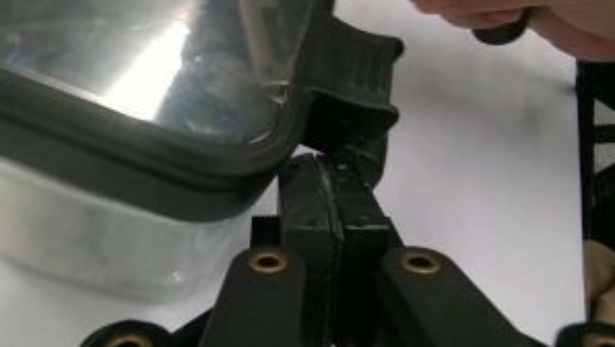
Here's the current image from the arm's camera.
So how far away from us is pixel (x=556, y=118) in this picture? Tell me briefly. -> About 27.5 centimeters from the camera.
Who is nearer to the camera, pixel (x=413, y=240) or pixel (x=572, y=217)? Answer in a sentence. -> Pixel (x=413, y=240) is nearer the lens.
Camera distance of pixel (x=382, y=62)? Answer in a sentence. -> That's 10.2 centimeters.
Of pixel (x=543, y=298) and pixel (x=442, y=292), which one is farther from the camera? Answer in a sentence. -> Pixel (x=543, y=298) lies farther out.
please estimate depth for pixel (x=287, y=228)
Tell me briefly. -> About 8.0 centimeters.
